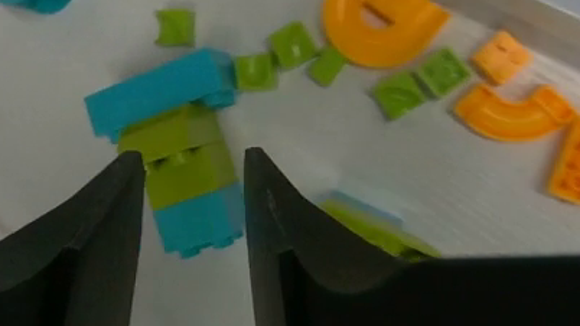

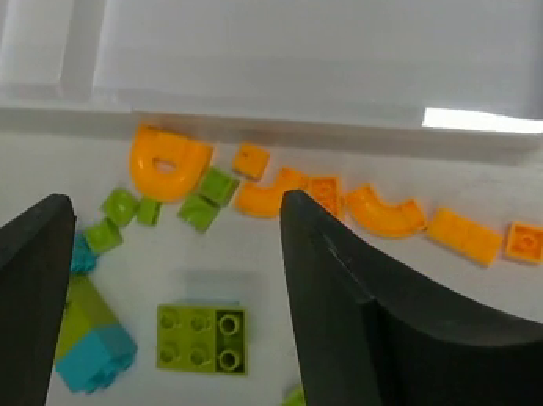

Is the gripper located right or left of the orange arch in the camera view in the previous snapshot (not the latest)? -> left
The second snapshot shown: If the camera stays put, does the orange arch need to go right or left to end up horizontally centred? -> right
